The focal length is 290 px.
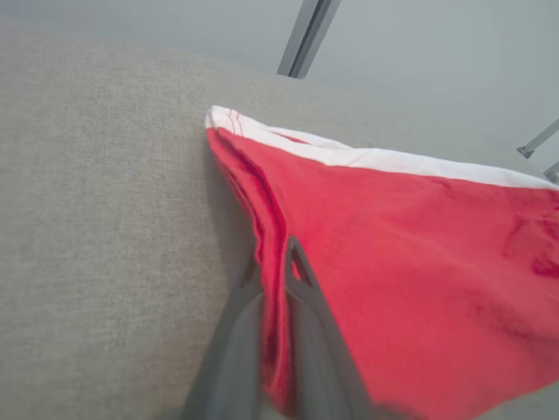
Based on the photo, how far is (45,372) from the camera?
0.089 m

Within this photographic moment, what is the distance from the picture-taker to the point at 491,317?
149 mm

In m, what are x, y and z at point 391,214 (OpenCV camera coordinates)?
(0.068, 0.003, 0.175)

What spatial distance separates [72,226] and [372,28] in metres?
0.672

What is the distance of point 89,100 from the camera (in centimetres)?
17.6

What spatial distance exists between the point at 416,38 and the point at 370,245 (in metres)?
0.673

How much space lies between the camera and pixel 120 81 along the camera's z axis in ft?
0.658

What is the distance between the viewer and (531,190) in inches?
9.19

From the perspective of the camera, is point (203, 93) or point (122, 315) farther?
point (203, 93)

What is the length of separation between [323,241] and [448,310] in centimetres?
7.4

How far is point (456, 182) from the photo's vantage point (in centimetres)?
22.2

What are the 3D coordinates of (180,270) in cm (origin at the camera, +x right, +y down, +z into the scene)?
(-4.4, 2.7, 12.7)

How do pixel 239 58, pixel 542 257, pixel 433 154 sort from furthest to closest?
pixel 239 58 → pixel 433 154 → pixel 542 257

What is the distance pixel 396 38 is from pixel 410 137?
1.412ft

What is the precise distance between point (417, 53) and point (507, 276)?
0.656 m

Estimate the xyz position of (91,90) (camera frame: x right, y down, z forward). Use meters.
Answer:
(-0.120, -0.076, 0.182)

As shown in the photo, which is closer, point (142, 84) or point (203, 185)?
point (203, 185)

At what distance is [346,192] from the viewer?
0.591 ft

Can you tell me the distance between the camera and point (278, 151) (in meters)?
0.182

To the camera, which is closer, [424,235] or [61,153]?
[61,153]

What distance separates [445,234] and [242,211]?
0.136 meters

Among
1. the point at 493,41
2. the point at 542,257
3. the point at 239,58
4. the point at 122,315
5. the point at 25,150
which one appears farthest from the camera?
the point at 493,41

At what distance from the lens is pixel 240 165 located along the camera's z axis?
0.516 ft
